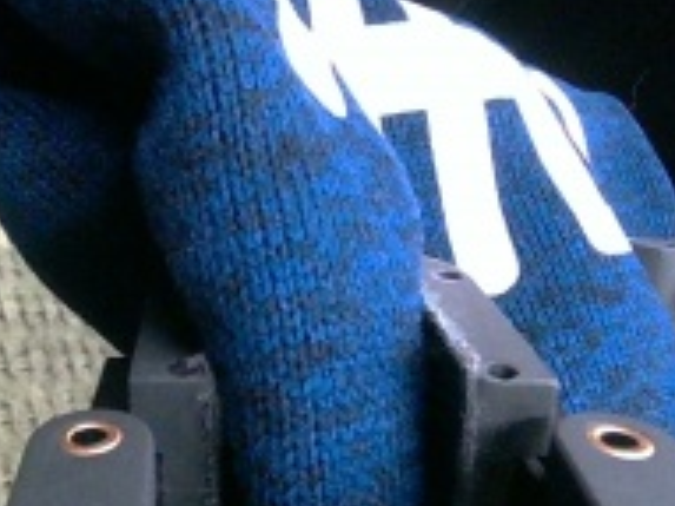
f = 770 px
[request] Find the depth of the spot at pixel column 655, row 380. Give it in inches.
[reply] Roughly 6.1 in.
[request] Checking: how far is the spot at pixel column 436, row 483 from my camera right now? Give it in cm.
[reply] The camera is 8.2 cm from the spot at pixel column 436, row 483.
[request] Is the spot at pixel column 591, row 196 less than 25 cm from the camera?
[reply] Yes.
